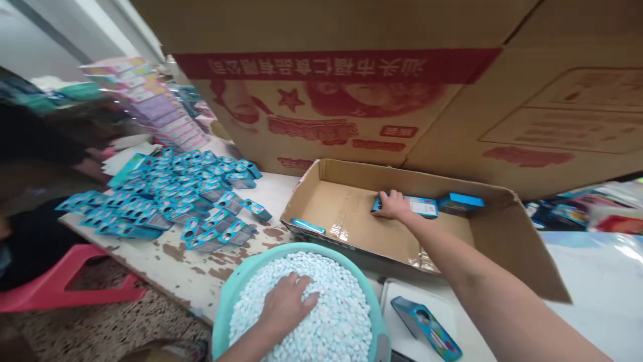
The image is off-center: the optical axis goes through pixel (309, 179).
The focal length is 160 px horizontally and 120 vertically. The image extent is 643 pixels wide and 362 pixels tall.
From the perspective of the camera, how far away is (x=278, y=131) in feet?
1.465

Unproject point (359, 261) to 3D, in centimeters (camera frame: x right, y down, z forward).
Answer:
(13.5, 29.5, 43.1)

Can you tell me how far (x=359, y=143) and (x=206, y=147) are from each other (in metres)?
0.790

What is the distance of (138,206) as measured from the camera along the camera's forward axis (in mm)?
517

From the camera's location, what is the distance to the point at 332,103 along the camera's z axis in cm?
33.3

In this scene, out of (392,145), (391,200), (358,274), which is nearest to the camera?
(358,274)

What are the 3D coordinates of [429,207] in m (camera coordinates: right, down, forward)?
(0.383, 0.117, 0.503)

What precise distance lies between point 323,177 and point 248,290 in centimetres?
47.2

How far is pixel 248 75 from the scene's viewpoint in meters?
0.317

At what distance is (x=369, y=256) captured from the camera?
429mm

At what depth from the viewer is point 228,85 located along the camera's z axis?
35.1 cm

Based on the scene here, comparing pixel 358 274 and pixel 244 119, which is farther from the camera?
pixel 244 119

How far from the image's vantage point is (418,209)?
0.508 metres

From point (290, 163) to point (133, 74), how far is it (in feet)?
2.079

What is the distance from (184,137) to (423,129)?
953mm

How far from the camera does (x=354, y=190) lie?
1.953ft

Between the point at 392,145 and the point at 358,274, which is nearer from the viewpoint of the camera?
the point at 358,274

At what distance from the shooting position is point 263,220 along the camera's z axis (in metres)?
0.555

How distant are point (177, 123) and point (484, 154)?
109.0 centimetres

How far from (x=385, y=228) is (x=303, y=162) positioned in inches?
15.58

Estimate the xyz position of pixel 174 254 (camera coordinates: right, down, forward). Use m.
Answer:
(-0.417, 0.305, 0.491)

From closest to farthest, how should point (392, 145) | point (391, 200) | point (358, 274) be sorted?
point (358, 274)
point (392, 145)
point (391, 200)
